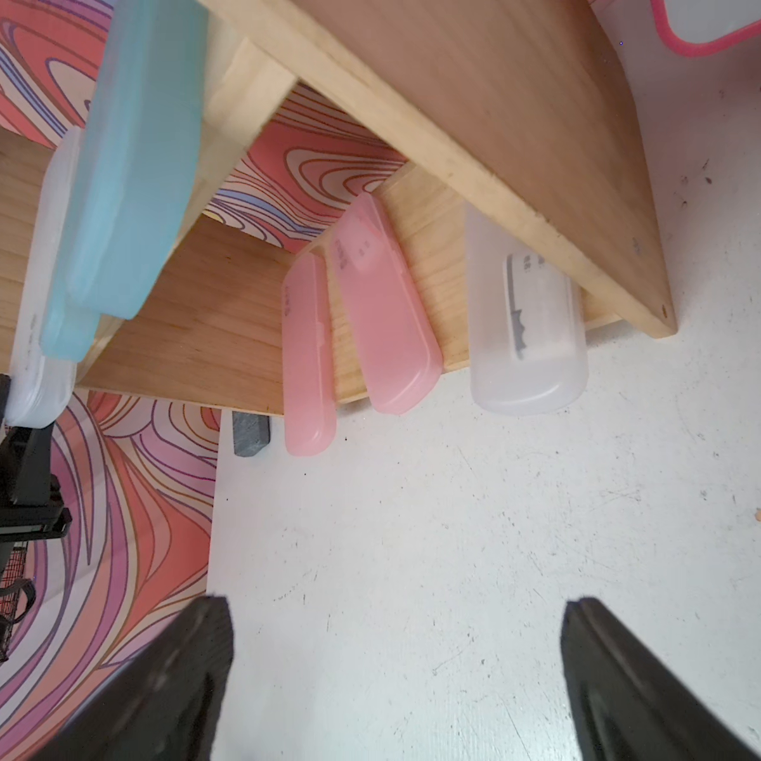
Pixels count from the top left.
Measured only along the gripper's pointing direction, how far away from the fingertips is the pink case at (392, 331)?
28.0 centimeters
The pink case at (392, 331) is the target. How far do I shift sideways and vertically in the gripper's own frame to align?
1.2 centimeters left, 4.0 centimeters down
